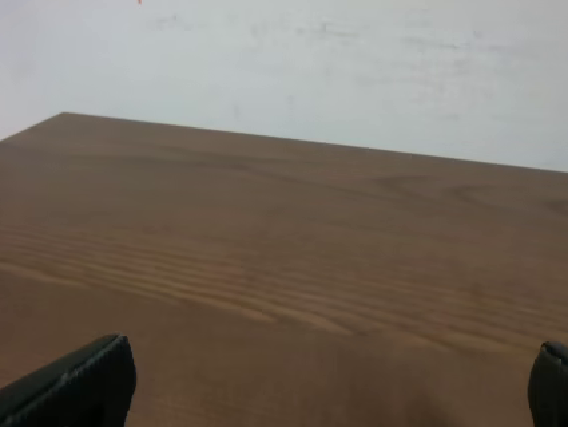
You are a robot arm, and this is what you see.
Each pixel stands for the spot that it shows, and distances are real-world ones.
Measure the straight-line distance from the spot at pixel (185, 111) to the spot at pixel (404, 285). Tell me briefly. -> roughly 51.6cm
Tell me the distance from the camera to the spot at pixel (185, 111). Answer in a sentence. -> It's roughly 74.2cm from the lens.
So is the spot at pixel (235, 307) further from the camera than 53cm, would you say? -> no
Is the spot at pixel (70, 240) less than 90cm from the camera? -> yes
